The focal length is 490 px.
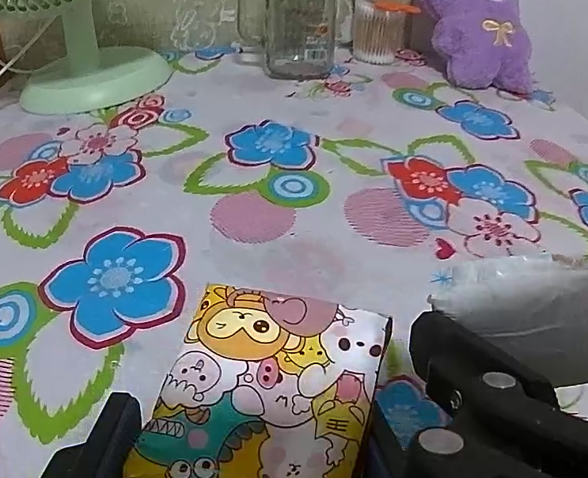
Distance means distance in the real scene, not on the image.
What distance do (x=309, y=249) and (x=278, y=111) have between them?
200mm

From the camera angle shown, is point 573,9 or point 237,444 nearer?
point 237,444

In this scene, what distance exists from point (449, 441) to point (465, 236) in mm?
255

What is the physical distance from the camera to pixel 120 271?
0.264 meters

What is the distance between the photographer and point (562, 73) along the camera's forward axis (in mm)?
701

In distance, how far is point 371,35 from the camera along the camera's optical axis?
558 millimetres

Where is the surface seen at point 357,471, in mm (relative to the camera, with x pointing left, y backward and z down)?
(-14, -95, 49)

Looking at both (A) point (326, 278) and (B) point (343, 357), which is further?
(A) point (326, 278)

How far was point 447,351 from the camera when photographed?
4.42 inches

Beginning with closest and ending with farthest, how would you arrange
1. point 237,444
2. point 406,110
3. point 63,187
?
1. point 237,444
2. point 63,187
3. point 406,110

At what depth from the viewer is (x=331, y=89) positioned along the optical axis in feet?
1.615

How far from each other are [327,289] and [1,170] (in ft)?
0.959

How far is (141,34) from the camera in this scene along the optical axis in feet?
1.906

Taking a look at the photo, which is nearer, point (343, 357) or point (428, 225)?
point (343, 357)

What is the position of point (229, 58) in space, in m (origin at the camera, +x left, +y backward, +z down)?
(0.075, -0.569, -0.223)

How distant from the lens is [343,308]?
0.121 meters

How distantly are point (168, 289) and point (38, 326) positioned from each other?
0.242ft

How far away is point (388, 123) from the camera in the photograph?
43.2cm

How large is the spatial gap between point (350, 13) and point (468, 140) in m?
0.294

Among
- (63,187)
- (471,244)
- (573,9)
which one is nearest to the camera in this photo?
(471,244)

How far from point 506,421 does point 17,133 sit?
0.472 m

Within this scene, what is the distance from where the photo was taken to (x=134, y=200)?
32.1cm

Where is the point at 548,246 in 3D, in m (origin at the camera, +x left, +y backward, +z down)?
(-0.175, -0.302, 0.002)
